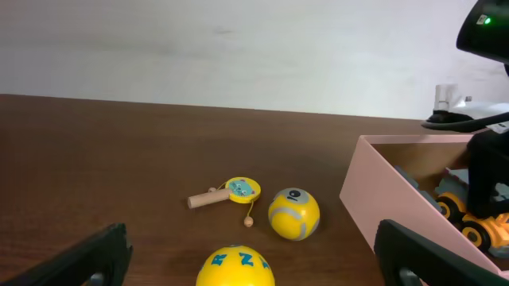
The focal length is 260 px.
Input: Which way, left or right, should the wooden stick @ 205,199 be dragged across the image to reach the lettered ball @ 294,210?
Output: right
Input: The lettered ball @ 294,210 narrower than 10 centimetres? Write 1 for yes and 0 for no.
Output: 1
